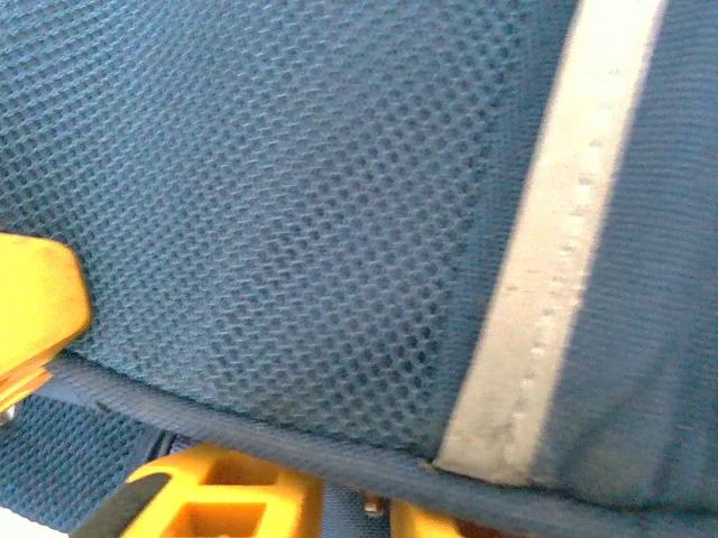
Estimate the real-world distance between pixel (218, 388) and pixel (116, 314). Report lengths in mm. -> Pixel (218, 388) and pixel (116, 314) sit about 23 mm from each other.
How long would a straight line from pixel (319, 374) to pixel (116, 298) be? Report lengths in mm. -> distance from pixel (319, 374) to pixel (116, 298) is roughly 37 mm
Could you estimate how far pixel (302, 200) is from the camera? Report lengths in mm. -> From the look of it, pixel (302, 200) is 69 mm from the camera.
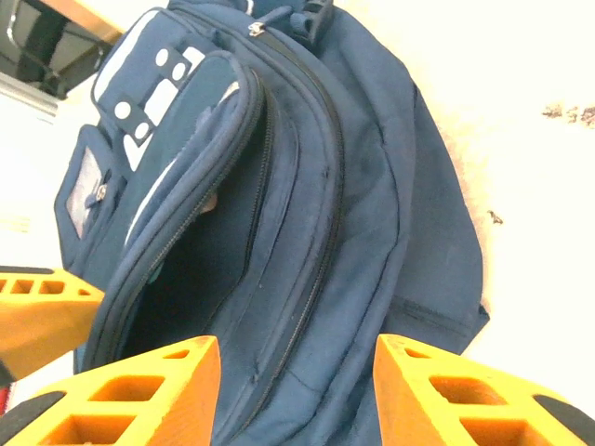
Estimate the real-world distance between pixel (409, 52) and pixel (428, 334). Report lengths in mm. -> Pixel (409, 52) and pixel (428, 334) sit about 215 mm from each other.
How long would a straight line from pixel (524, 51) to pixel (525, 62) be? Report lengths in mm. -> distance from pixel (524, 51) to pixel (525, 62) is roughly 8 mm
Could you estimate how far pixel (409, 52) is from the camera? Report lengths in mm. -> From the look of it, pixel (409, 52) is 285 mm from the camera.
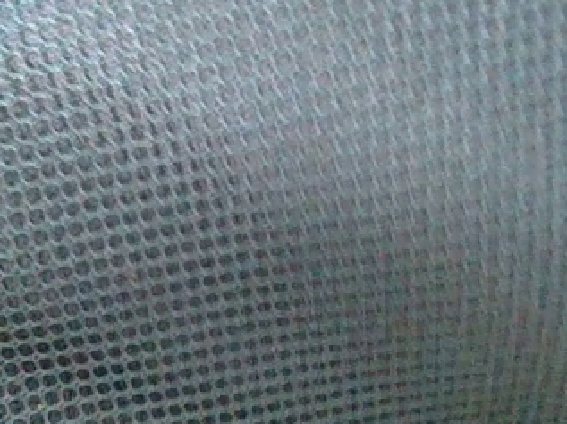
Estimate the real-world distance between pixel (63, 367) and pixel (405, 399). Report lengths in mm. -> Pixel (63, 367) and pixel (405, 399) sit about 45 mm from each other.
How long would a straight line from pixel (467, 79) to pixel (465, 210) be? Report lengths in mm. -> distance from pixel (467, 79) to pixel (465, 210) is roughly 16 mm
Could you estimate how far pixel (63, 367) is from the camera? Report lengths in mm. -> From the look of it, pixel (63, 367) is 84 mm from the camera.
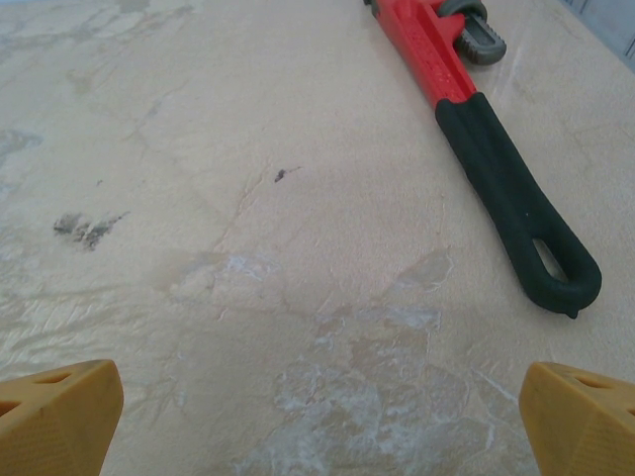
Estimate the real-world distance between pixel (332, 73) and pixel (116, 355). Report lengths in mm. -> Pixel (332, 73) and pixel (116, 355) sit about 203 mm from each other.
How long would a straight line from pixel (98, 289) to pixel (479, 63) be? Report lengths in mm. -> distance from pixel (98, 289) to pixel (479, 63) is roughly 235 mm
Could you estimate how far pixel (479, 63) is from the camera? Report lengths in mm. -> From the look of it, pixel (479, 63) is 231 mm from the camera.
